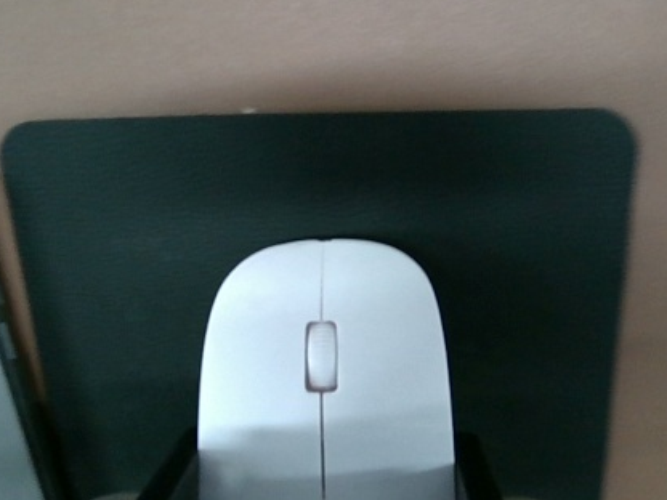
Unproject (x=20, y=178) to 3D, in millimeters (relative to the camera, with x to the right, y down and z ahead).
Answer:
(-81, -19, 164)

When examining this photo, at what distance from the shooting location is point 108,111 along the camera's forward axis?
15.8 centimetres

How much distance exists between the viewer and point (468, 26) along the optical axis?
14.4cm

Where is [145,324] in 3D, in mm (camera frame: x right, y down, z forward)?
(-51, 20, 174)

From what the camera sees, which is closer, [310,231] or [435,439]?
[435,439]

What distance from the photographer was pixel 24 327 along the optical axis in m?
0.18

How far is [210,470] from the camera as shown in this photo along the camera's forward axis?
0.450 ft

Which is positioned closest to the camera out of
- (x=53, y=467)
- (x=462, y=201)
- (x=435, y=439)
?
(x=435, y=439)

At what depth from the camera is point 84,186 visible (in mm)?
163

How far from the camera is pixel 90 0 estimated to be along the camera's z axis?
149 mm

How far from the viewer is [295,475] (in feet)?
0.44

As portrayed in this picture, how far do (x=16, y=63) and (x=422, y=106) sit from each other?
0.10 meters

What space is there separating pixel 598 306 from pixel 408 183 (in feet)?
0.20

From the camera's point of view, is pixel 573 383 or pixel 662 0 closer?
pixel 662 0

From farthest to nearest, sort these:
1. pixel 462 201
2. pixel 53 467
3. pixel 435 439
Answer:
pixel 53 467 → pixel 462 201 → pixel 435 439

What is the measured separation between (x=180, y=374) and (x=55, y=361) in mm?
36

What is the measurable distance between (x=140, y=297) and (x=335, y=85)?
78mm

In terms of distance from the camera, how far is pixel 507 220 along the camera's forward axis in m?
0.16

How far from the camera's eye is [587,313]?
0.532 feet

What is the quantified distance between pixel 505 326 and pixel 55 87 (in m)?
0.13

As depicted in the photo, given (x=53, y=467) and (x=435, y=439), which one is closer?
(x=435, y=439)

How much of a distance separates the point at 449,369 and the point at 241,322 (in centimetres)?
6.0

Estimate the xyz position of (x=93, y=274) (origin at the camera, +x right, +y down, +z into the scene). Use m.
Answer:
(-0.064, 0.007, 0.171)
